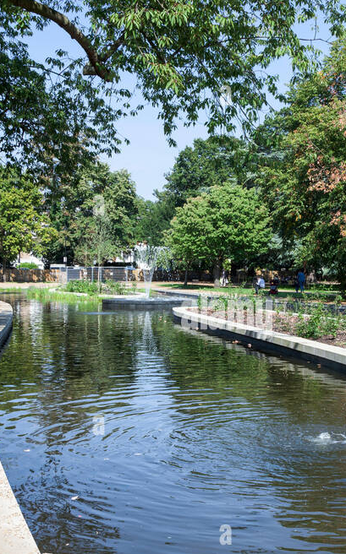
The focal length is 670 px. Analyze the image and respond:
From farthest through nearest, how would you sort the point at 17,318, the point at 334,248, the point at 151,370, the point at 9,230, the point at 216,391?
1. the point at 9,230
2. the point at 334,248
3. the point at 17,318
4. the point at 151,370
5. the point at 216,391

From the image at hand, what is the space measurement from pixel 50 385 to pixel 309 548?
833 centimetres

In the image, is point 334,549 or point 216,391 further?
point 216,391

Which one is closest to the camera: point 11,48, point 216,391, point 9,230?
point 216,391

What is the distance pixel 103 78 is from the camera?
46.9 ft

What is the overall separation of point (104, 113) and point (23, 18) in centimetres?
699

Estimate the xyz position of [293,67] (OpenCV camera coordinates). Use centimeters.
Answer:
(234, -397, 1320)

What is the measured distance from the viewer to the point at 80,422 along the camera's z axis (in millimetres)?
10069

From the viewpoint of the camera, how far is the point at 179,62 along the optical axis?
13.6 m

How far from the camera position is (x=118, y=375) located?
14106mm

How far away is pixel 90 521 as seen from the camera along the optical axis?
246 inches

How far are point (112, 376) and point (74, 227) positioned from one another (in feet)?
217

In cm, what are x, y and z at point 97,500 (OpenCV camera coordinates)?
(-79, 234, 684)

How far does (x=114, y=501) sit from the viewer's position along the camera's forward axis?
22.3 feet

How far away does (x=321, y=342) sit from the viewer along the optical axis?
1693 cm

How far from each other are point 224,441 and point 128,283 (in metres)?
51.5

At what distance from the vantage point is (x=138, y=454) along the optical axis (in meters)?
8.41

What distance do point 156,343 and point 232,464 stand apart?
40.2ft

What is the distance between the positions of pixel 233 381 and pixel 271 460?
18.0ft

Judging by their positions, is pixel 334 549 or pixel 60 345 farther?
pixel 60 345

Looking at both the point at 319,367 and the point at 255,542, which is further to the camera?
the point at 319,367

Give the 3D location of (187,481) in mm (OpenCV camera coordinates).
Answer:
(157, 2318, 7339)

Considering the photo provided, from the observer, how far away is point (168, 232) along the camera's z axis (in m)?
68.0
